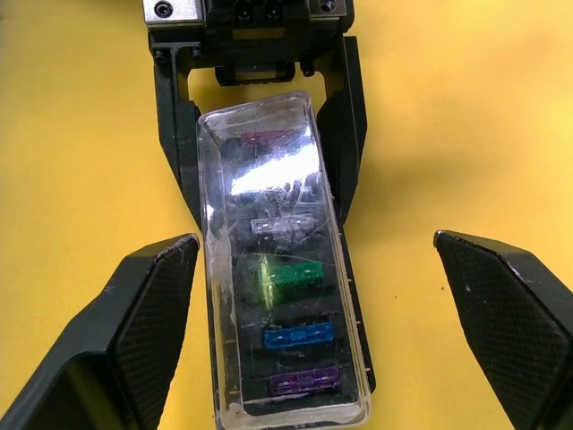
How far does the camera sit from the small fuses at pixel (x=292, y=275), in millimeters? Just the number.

106

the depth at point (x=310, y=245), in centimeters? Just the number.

10.9

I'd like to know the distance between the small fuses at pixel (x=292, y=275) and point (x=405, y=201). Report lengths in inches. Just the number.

2.6

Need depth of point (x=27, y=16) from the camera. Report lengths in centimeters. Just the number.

16.7

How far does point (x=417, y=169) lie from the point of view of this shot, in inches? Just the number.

6.0

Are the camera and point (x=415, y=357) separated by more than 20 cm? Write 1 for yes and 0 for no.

0

